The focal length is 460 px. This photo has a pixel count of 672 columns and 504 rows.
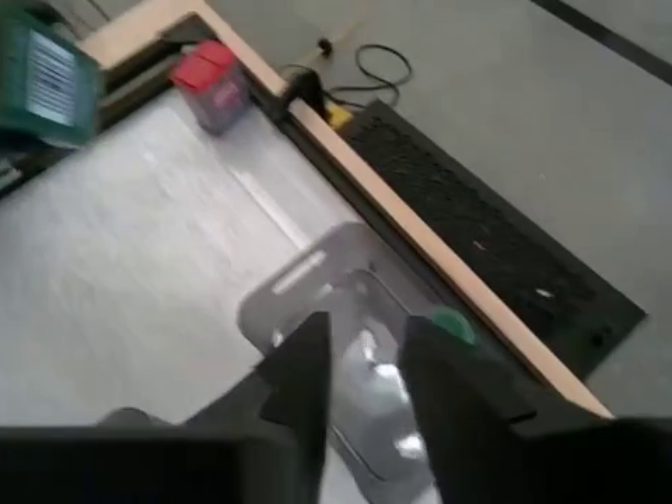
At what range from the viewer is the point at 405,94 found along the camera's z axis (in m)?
1.600

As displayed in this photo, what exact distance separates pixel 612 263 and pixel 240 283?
1190 millimetres

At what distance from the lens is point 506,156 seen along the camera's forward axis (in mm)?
1452

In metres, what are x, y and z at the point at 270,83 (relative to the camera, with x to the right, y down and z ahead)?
(-0.080, -0.205, 0.548)

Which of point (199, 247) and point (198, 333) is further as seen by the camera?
point (199, 247)

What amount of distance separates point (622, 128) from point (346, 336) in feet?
4.714

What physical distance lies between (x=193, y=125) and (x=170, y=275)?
19.9 cm

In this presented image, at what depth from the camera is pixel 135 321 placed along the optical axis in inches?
18.32

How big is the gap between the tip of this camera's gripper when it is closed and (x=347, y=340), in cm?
32.9

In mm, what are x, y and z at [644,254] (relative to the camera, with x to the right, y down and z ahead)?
(867, 6, 1277)

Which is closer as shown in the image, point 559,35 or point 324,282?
point 324,282

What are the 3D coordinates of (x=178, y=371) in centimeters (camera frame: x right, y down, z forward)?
(-15.5, 11.8, 44.0)

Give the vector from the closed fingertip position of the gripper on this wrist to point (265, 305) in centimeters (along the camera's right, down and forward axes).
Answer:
(-6.9, 2.7, 27.7)

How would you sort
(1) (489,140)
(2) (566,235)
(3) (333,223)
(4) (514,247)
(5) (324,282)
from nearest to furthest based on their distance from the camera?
(5) (324,282) → (3) (333,223) → (4) (514,247) → (2) (566,235) → (1) (489,140)

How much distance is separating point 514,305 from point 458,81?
3.761ft

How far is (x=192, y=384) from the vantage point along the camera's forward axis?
43.3 centimetres

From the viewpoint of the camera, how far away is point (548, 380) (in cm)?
38.5

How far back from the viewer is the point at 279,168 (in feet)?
1.707

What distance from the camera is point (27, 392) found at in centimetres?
44.7

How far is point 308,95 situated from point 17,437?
21.37 inches

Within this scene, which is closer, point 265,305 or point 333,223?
point 265,305

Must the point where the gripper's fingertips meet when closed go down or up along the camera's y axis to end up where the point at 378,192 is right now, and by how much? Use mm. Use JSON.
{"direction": "up", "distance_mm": 81}

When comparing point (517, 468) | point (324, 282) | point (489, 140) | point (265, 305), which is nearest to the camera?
point (517, 468)

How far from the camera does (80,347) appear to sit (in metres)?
0.460

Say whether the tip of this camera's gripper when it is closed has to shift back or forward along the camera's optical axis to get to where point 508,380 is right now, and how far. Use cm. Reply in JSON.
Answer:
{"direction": "back", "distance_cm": 3.8}

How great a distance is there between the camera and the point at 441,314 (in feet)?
1.050

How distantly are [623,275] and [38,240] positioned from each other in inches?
53.82
